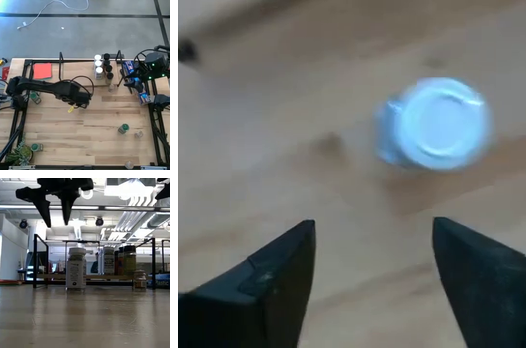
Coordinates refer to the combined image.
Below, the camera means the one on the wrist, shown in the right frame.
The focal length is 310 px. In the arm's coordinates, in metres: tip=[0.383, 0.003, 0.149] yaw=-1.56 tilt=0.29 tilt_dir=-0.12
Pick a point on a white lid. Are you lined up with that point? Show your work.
White lid: pixel (436, 124)
Where the gripper would land: (347, 188)
Offset right in the image: about 0.037 m
Offset up in the image: about 0.042 m
Image right, in the arm's axes = (cos(yaw), sin(yaw)) = (cos(-1.56), sin(-1.56)) = (0.011, -1.000)
Image up, in the arm's axes = (-sin(yaw), cos(yaw)) = (1.000, 0.011)
Move = offset right * image right + offset up * image up = 0.037 * (0.011, -1.000) + 0.042 * (1.000, 0.011) = (0.042, -0.037) m
New position = tip + move = (0.383, 0.003) + (0.042, -0.037) = (0.425, -0.034) m
Length of the move = sqrt(0.042^2 + (-0.037)^2) = 0.056 m
Lined up (within 0.02 m)? 0.056 >= 0.02, so no
